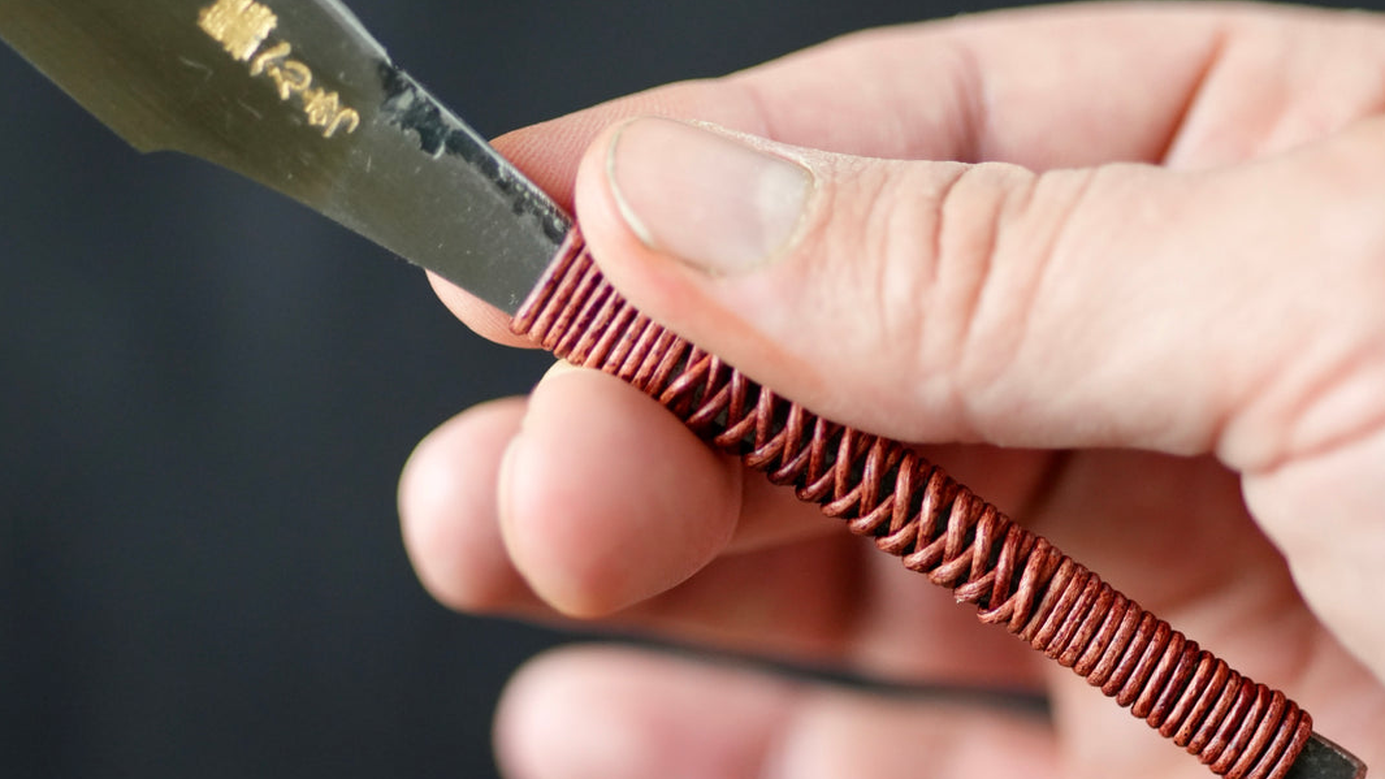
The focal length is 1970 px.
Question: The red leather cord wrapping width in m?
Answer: 0.008 m

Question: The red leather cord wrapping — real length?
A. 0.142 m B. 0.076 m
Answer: B. 0.076 m

